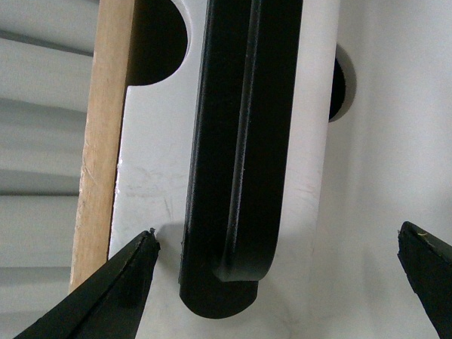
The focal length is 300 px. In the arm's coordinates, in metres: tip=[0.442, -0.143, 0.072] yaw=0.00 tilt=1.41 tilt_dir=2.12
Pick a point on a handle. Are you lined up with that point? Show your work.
Handle: at (241, 143)
Going straight down, the gripper lands at: (267, 225)
Offset right in the image ≈ 0.018 m (measured in the arm's xy plane; from this camera angle, the point appears left of the landing spot)
Offset up in the image ≈ 0.019 m
Image right, in the arm's axes = (cos(yaw), sin(yaw)) = (cos(0.00), sin(0.00)) = (1.000, 0.000)
Image up, in the arm's axes = (-sin(yaw), cos(yaw)) = (0.000, 1.000)
Move = offset right × image right + offset up × image up = 0.018 × (1.000, 0.000) + 0.019 × (0.000, 1.000) = (0.018, 0.019) m
New position = tip + move = (0.442, -0.143) + (0.018, 0.019) = (0.460, -0.124) m
Distance to move = √(0.018² + 0.019²) = 0.026 m
Lined up (within 0.02 m)? 0.026 ≥ 0.02, so no
